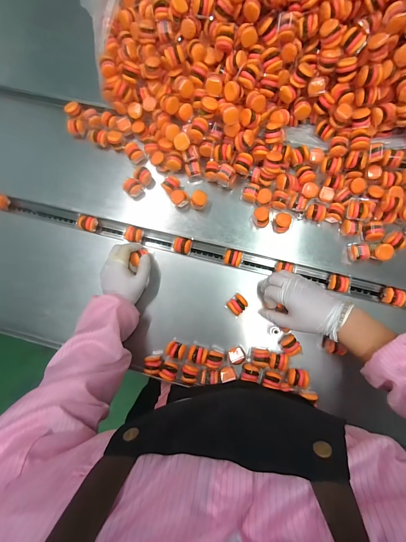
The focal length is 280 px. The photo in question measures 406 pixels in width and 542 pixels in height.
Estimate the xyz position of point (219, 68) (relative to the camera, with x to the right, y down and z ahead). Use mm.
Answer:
(29, -364, 499)

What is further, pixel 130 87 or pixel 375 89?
pixel 130 87

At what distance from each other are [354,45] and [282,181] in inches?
9.35

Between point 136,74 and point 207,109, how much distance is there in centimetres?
16.8

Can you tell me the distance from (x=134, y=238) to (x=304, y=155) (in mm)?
356

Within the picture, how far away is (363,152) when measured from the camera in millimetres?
487

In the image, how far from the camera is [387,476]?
0.229 metres

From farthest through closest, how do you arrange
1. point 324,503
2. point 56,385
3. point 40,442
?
point 56,385 → point 40,442 → point 324,503

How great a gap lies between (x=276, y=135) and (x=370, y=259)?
0.955ft

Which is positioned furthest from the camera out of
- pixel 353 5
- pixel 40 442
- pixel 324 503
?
pixel 353 5

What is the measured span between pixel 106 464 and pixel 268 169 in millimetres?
484

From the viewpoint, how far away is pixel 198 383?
1.620 feet

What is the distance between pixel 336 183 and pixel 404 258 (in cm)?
19.2

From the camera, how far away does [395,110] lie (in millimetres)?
468

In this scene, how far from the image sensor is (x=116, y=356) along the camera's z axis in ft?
1.439

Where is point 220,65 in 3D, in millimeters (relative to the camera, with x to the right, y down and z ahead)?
(32, -369, 498)

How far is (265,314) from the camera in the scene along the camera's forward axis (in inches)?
18.67

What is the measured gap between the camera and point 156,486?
22.3 centimetres

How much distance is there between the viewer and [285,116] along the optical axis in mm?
497

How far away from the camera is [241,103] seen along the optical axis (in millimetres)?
512

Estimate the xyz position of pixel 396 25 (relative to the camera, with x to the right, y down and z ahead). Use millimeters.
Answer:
(297, -377, 427)

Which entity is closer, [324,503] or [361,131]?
[324,503]
